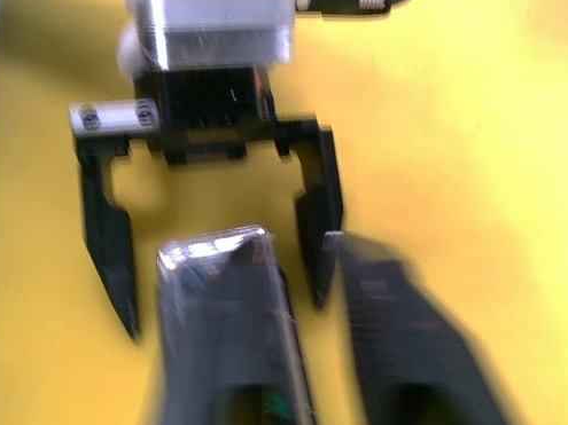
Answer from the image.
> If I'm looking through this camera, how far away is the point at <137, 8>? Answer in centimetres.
10.9 cm
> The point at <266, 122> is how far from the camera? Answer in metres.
0.176 m
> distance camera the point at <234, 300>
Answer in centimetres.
7.1 cm
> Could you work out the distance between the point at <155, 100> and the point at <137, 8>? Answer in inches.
2.3 in
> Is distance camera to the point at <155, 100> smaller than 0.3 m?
yes
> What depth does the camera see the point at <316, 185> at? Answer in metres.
0.185 m
